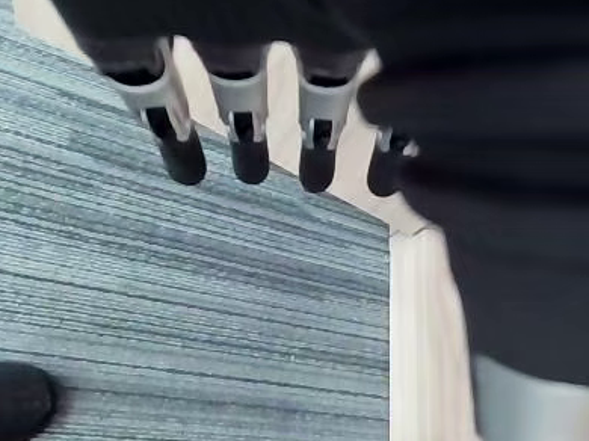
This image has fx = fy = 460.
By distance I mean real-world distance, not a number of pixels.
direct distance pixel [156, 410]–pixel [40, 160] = 243mm
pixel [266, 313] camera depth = 445mm
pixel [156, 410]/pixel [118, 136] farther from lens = Pixel [118, 136]
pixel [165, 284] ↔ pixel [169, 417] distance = 116mm
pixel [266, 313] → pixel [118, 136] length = 225mm
